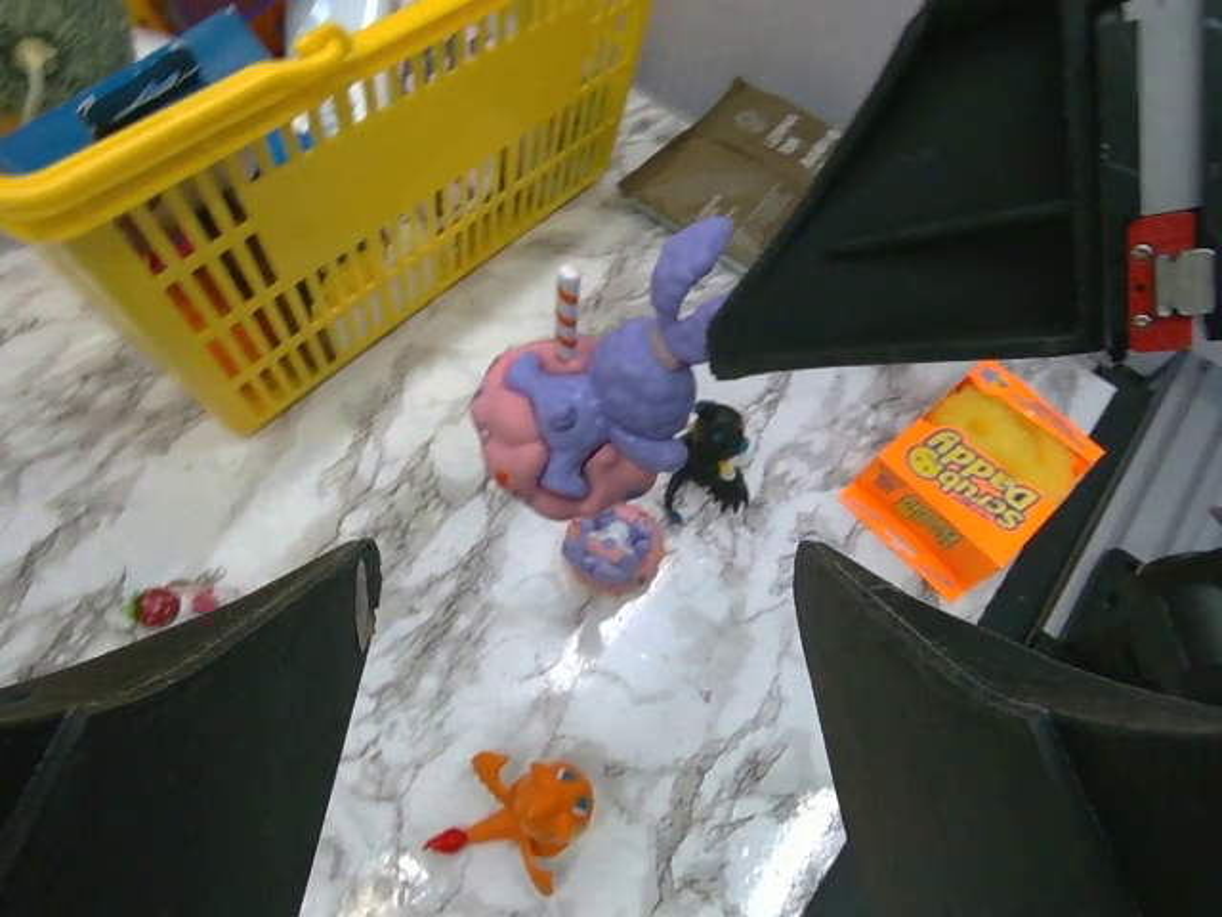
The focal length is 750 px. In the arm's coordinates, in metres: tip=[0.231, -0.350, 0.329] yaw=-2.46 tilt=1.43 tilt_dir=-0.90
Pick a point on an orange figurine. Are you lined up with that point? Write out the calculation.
Orange figurine: pixel (548, 801)
Where the gripper would land if it went straight down: (554, 779)
Offset right in the picture ≈ -0.002 m
Offset up in the picture ≈ -0.010 m
Picture right, in the arm's axes = (cos(yaw), sin(yaw)) = (cos(-2.46), sin(-2.46)) = (-0.777, -0.630)
Picture up, in the arm's axes = (-sin(yaw), cos(yaw)) = (0.630, -0.777)
Move = offset right · picture right + offset up · picture up = -0.002 · (-0.777, -0.630) + (-0.010) · (0.630, -0.777) = (-0.005, 0.009) m
Target = tip + move = (0.231, -0.350) + (-0.005, 0.009) = (0.226, -0.341) m
Length of the move = √((-0.005)² + 0.009²) = 0.010 m
Lined up (within 0.02 m)? 0.010 < 0.02, so yes
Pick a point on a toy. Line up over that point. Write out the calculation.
Toy: pixel (613, 549)
Where the gripper would land if it went straight down: (554, 779)
Offset right in the picture ≈ 0.030 m
Offset up in the picture ≈ 0.125 m
Picture right, in the arm's axes = (cos(yaw), sin(yaw)) = (cos(-2.46), sin(-2.46)) = (-0.777, -0.630)
Picture up, in the arm's axes = (-sin(yaw), cos(yaw)) = (0.630, -0.777)
Move = offset right · picture right + offset up · picture up = 0.030 · (-0.777, -0.630) + 0.125 · (0.630, -0.777) = (0.055, -0.116) m
Target = tip + move = (0.231, -0.350) + (0.055, -0.116) = (0.286, -0.466) m
Length of the move = √(0.055² + (-0.116)²) = 0.128 m
Lined up before moving (within 0.02 m)? 0.128 ≥ 0.02, so no
